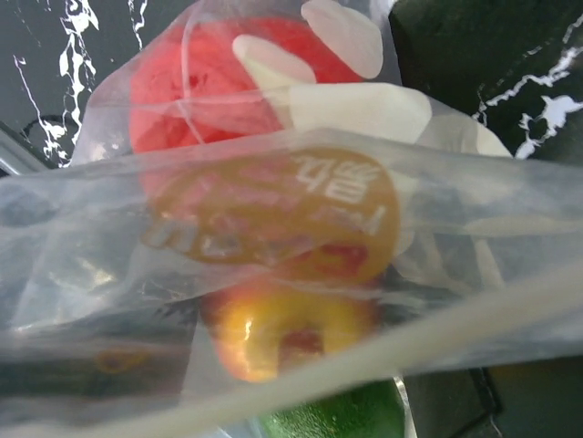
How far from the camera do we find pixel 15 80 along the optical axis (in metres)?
0.233

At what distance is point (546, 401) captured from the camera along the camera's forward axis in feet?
0.182

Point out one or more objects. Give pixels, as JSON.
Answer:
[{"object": "brown oval label", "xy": [274, 214]}]

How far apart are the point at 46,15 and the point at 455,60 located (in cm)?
21.2

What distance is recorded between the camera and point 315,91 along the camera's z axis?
8.5 cm

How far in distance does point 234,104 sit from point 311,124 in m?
0.019

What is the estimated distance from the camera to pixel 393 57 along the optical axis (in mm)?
125

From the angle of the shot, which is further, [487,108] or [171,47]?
[487,108]

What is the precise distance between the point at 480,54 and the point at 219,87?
0.085m

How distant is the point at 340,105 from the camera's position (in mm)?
85

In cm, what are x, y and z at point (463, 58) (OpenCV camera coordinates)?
(5.5, -5.4, 11.6)

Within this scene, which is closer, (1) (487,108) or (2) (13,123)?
(1) (487,108)

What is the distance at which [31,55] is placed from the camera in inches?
8.40

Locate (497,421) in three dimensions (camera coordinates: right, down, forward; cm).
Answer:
(3.9, 3.8, 6.7)

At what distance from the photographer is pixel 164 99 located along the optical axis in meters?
0.091

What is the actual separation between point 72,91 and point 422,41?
20.0 centimetres

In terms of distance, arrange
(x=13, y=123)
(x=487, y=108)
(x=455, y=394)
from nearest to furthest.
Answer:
(x=455, y=394) → (x=487, y=108) → (x=13, y=123)

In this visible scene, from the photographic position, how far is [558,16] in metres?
0.101
